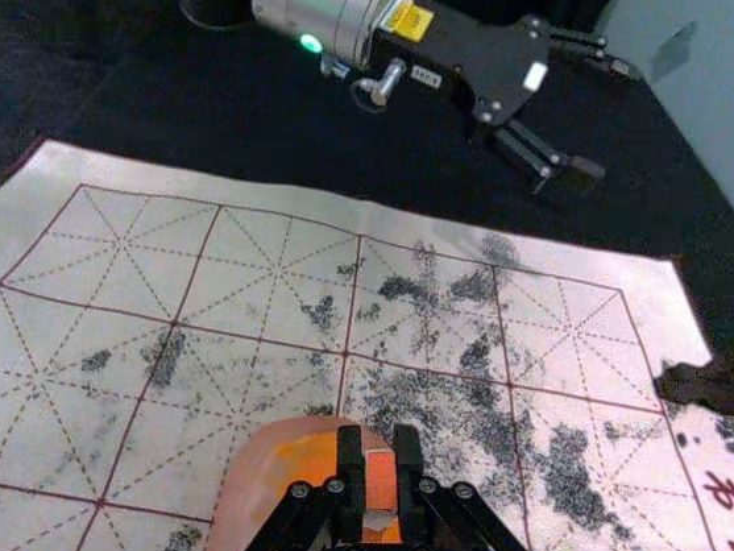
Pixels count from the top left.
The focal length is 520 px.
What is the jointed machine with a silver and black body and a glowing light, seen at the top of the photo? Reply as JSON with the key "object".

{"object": "robot arm"}

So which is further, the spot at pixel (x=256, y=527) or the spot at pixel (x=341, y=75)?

the spot at pixel (x=341, y=75)

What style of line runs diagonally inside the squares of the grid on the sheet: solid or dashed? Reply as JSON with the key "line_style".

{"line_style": "dashed"}

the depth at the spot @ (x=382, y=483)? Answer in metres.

roughly 0.153 m

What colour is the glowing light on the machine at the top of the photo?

The glowing light is green.

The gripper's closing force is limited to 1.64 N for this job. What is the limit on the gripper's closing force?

1.64 N

